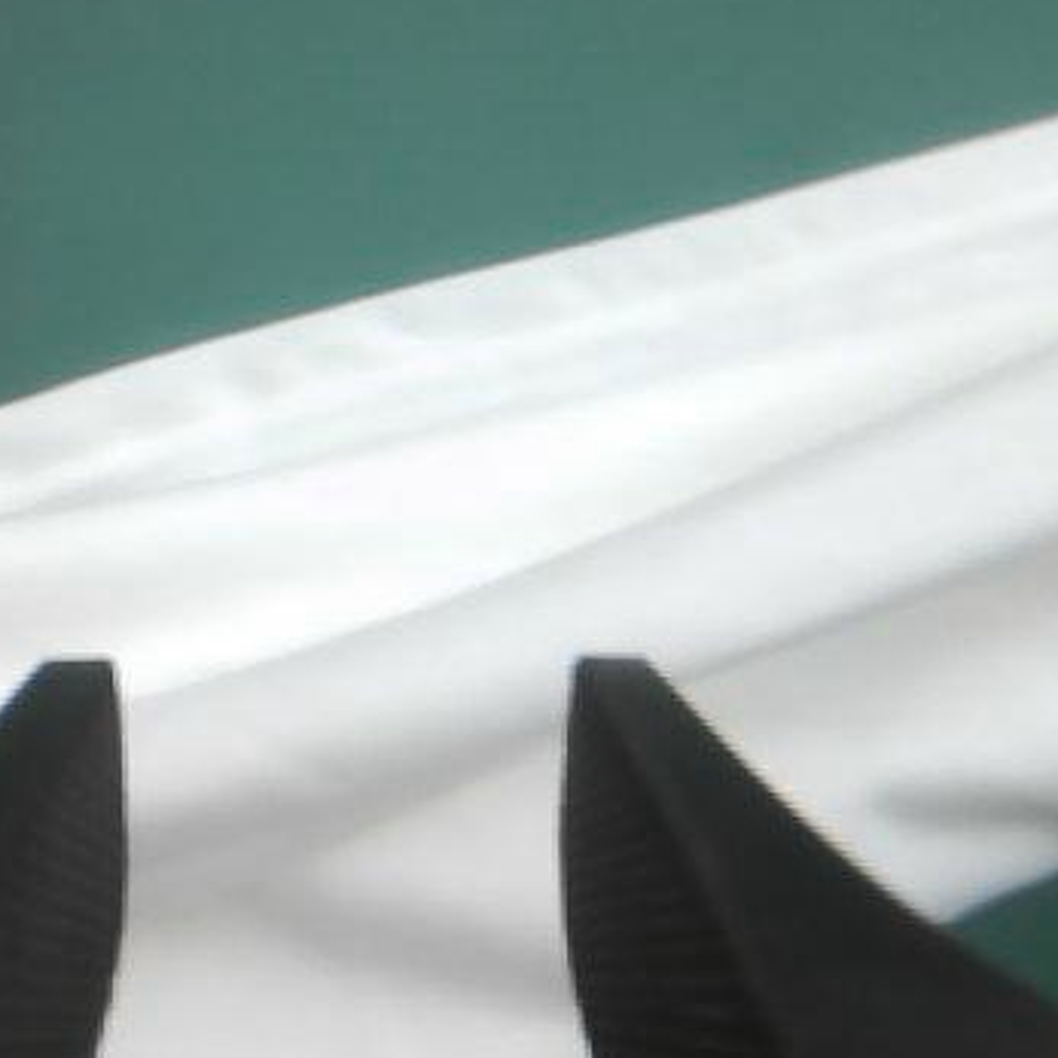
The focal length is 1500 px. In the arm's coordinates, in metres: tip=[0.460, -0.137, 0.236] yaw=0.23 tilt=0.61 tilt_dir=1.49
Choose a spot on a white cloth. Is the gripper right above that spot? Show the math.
White cloth: at (934, 455)
Where the gripper would land: (180, 733)
Offset right in the image ~ 0.150 m
Offset up in the image ~ 0.049 m
Image right, in the arm's axes = (cos(yaw), sin(yaw)) = (cos(0.23), sin(0.23)) = (0.974, 0.228)
Image up, in the arm's axes = (-sin(yaw), cos(yaw)) = (-0.228, 0.974)
Move = offset right * image right + offset up * image up = 0.150 * (0.974, 0.228) + 0.049 * (-0.228, 0.974) = (0.135, 0.082) m
Goal = tip + move = (0.460, -0.137) + (0.135, 0.082) = (0.595, -0.055) m
Distance to move = sqrt(0.135**2 + 0.082**2) = 0.158 m
Lined up (within 0.02 m)? 0.158 >= 0.02, so no
